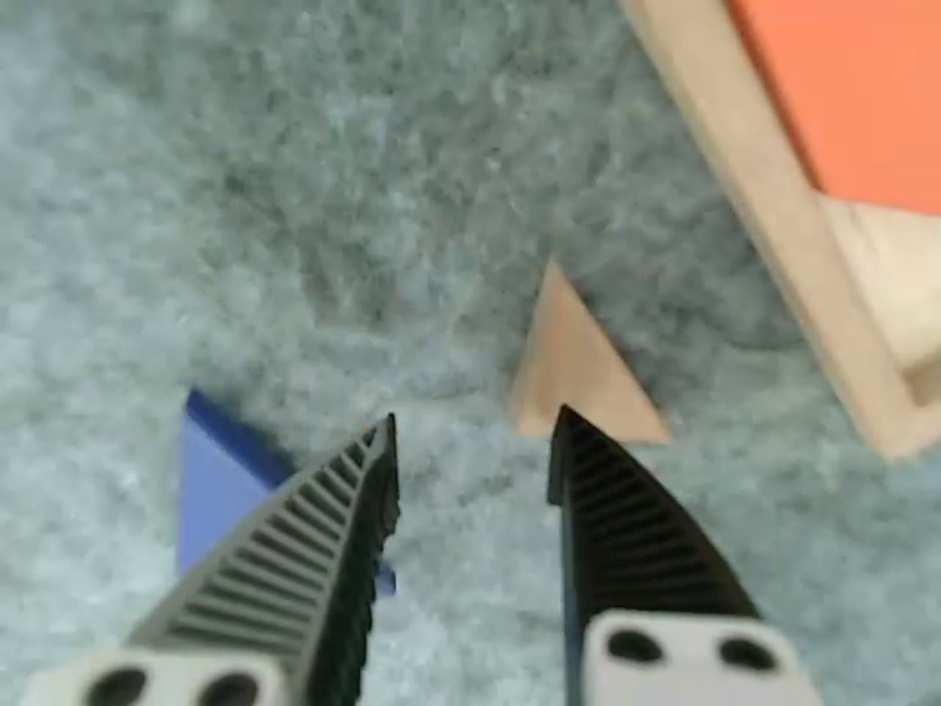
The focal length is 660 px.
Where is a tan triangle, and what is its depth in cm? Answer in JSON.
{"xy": [577, 366], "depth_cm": 13.4}
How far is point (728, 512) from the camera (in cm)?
15.8
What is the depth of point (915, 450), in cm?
14.2
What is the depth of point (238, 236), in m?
0.119
